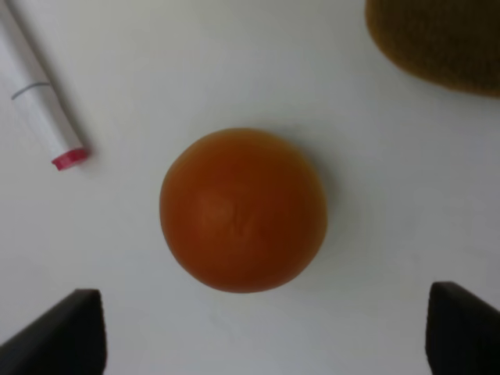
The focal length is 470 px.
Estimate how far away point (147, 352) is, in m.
0.092
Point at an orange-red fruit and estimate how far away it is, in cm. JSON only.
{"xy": [243, 209], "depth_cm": 16.0}
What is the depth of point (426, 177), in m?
0.201
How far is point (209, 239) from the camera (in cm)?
16.3
